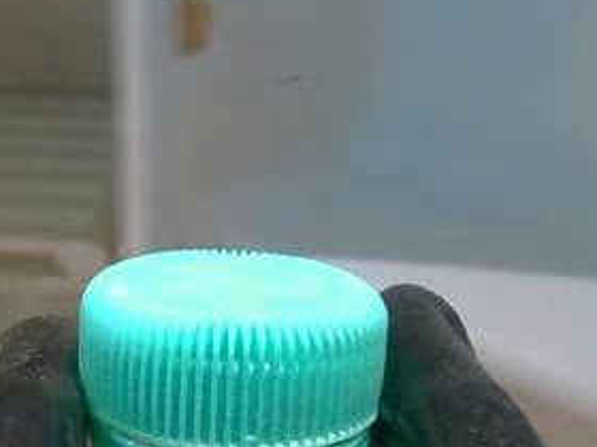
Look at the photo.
<question>Checking: how far is pixel column 9, row 377 from my camera right now?</question>
<answer>Approx. 72 millimetres.</answer>
<question>What's the distance from my viewpoint to pixel column 574, row 405?</question>
<answer>Approx. 172 millimetres.</answer>
<question>Tell me if pixel column 218, row 30 is farther away than the teal cap at column 227, row 360. Yes or no?</question>
<answer>Yes.</answer>
